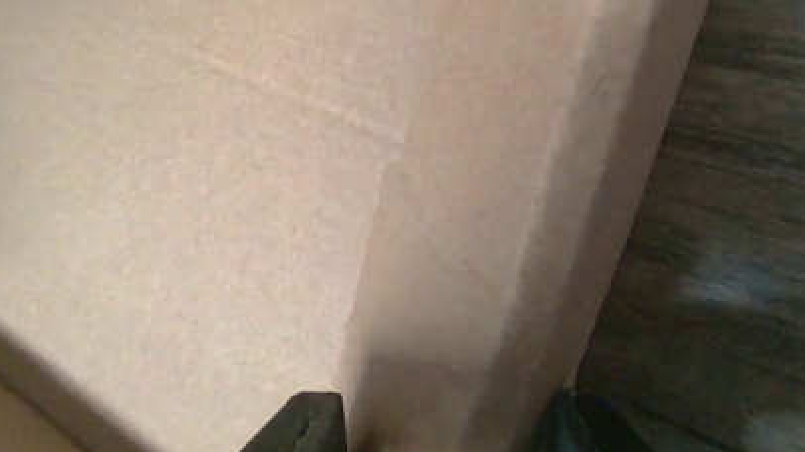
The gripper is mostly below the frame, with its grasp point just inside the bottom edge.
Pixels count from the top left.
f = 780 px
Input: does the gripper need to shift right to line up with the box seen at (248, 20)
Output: no
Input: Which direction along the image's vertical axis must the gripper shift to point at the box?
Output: up
